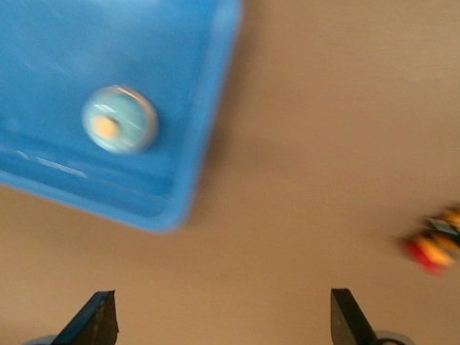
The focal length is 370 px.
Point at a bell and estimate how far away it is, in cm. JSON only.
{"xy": [120, 119], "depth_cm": 33.9}
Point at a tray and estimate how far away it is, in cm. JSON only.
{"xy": [217, 40], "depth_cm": 31.3}
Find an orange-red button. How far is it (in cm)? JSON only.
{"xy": [449, 237], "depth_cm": 35.4}
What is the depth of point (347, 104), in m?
0.350
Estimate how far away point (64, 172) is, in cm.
40.1
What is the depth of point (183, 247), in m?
0.423
